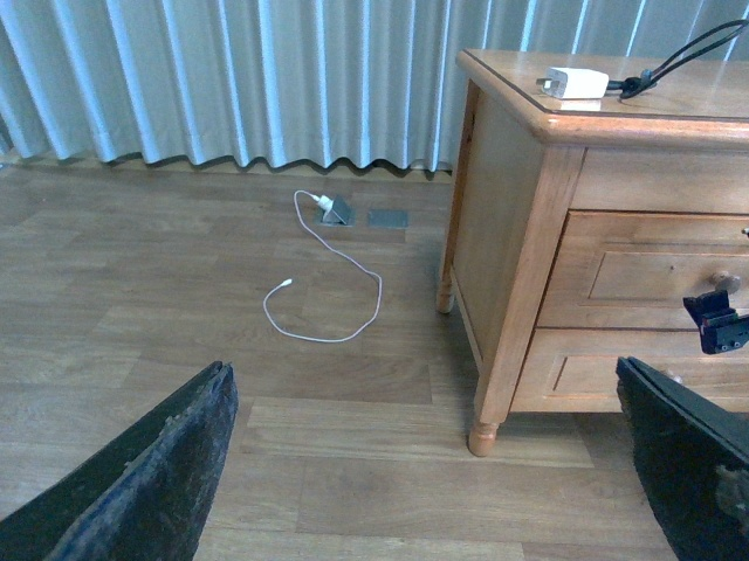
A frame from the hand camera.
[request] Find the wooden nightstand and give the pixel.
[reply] column 515, row 221
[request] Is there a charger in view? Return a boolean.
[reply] true
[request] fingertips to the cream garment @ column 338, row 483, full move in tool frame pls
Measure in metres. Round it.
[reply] not in view
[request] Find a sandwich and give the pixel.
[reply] not in view
